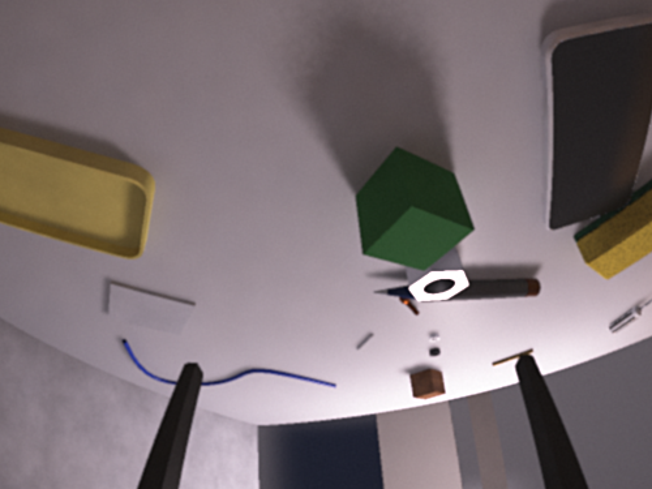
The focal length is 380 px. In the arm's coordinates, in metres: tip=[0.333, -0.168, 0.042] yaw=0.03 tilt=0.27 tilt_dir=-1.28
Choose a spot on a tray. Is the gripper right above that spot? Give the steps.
Tray: at (60, 191)
Going straight down, the gripper lands at: (336, 139)
Offset right in the picture: about -0.163 m
Offset up in the picture: about -0.006 m
Picture right, in the arm's axes = (cos(yaw), sin(yaw)) = (cos(0.03), sin(0.03)) = (1.000, 0.030)
Picture up, in the arm's axes = (-sin(yaw), cos(yaw)) = (-0.030, 1.000)
Move = offset right * picture right + offset up * picture up = -0.163 * (1.000, 0.030) + (-0.006) * (-0.030, 1.000) = (-0.163, -0.011) m
Target = tip + move = (0.333, -0.168) + (-0.163, -0.011) = (0.170, -0.179) m
Length of the move = sqrt((-0.163)^2 + (-0.011)^2) = 0.163 m
Lined up (within 0.02 m)? 0.163 >= 0.02, so no
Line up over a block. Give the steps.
Block: at (411, 211)
Going straight down, the gripper lands at: (336, 139)
Offset right in the picture: about 0.029 m
Offset up in the picture: about -0.011 m
Picture right, in the arm's axes = (cos(yaw), sin(yaw)) = (cos(0.03), sin(0.03)) = (1.000, 0.030)
Picture up, in the arm's axes = (-sin(yaw), cos(yaw)) = (-0.030, 1.000)
Move = offset right * picture right + offset up * picture up = 0.029 * (1.000, 0.030) + (-0.011) * (-0.030, 1.000) = (0.029, -0.010) m
Target = tip + move = (0.333, -0.168) + (0.029, -0.010) = (0.362, -0.178) m
Length of the move = sqrt(0.029^2 + (-0.010)^2) = 0.031 m
Lined up before the move (within 0.02 m)? 0.031 >= 0.02, so no
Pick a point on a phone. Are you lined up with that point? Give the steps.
Phone: at (597, 114)
Going straight down, the gripper lands at: (336, 139)
Offset right in the picture: about 0.134 m
Offset up in the picture: about 0.020 m
Picture right, in the arm's axes = (cos(yaw), sin(yaw)) = (cos(0.03), sin(0.03)) = (1.000, 0.030)
Picture up, in the arm's axes = (-sin(yaw), cos(yaw)) = (-0.030, 1.000)
Move = offset right * picture right + offset up * picture up = 0.134 * (1.000, 0.030) + 0.020 * (-0.030, 1.000) = (0.133, 0.024) m
Target = tip + move = (0.333, -0.168) + (0.133, 0.024) = (0.466, -0.144) m
Length of the move = sqrt(0.133^2 + 0.024^2) = 0.135 m
Lined up (within 0.02 m)? 0.135 >= 0.02, so no
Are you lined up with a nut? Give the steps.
Nut: at (441, 284)
Going straight down, the gripper lands at: (336, 139)
Offset right in the picture: about 0.069 m
Offset up in the picture: about -0.128 m
Picture right, in the arm's axes = (cos(yaw), sin(yaw)) = (cos(0.03), sin(0.03)) = (1.000, 0.030)
Picture up, in the arm's axes = (-sin(yaw), cos(yaw)) = (-0.030, 1.000)
Move = offset right * picture right + offset up * picture up = 0.069 * (1.000, 0.030) + (-0.128) * (-0.030, 1.000) = (0.073, -0.126) m
Target = tip + move = (0.333, -0.168) + (0.073, -0.126) = (0.406, -0.294) m
Length of the move = sqrt(0.073^2 + (-0.126)^2) = 0.146 m
Lined up (within 0.02 m)? 0.146 >= 0.02, so no
